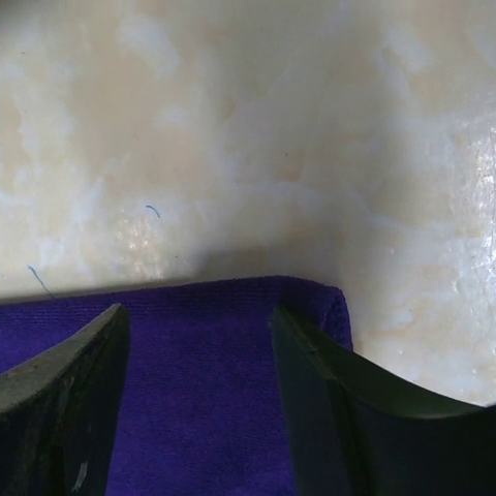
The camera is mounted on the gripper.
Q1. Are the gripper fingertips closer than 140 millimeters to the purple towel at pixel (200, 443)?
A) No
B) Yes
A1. B

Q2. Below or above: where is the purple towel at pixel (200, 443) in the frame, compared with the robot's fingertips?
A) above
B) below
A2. B

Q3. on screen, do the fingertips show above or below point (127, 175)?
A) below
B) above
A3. A

